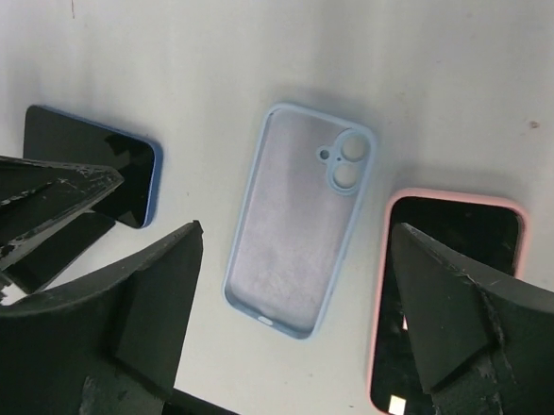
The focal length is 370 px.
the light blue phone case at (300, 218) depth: 25.0 cm
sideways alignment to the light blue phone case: right 0.2 cm
